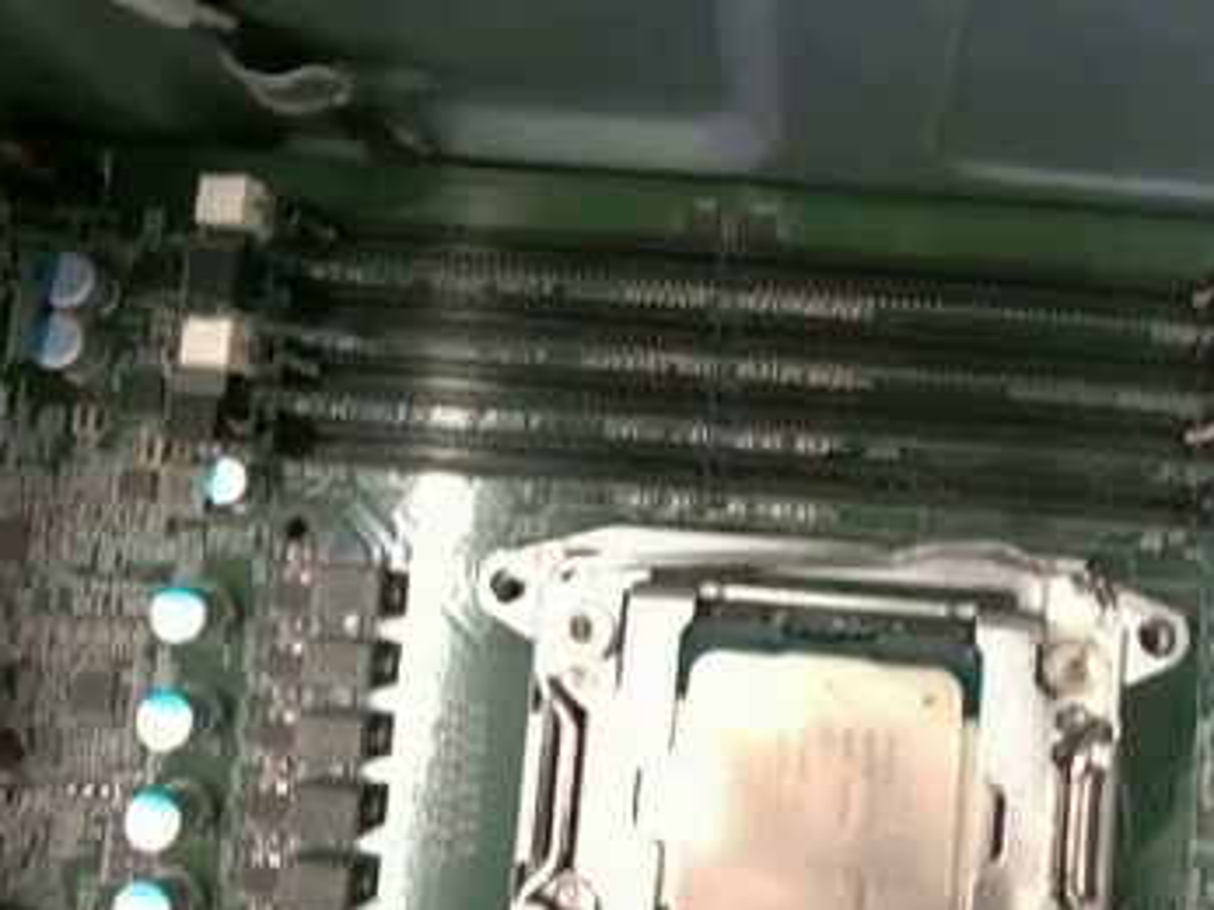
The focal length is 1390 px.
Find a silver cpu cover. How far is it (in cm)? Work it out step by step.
Position in the image: (809, 754)
Edge pixels: (523, 795), (1114, 822)
Apparent size = √((1114 - 523)² + (822 - 795)²) = 592 px
True size ≈ 8.2 cm
Distance from the camera = focal length · true size / apparent size = 1390 · 8.2 / 592 = 19.3 cm
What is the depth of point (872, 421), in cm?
20.3
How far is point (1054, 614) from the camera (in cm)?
19.8
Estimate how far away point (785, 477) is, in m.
0.201
